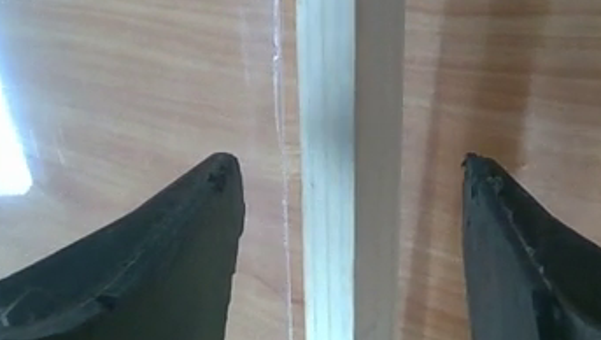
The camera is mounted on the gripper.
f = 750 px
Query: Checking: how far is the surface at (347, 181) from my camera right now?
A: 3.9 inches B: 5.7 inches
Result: B
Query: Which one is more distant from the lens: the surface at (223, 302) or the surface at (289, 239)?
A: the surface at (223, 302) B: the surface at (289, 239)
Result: B
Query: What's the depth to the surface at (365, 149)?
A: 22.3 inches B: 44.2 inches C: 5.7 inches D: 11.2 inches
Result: C
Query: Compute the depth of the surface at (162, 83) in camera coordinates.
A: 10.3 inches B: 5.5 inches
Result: A
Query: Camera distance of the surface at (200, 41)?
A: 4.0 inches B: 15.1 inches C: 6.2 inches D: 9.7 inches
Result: D
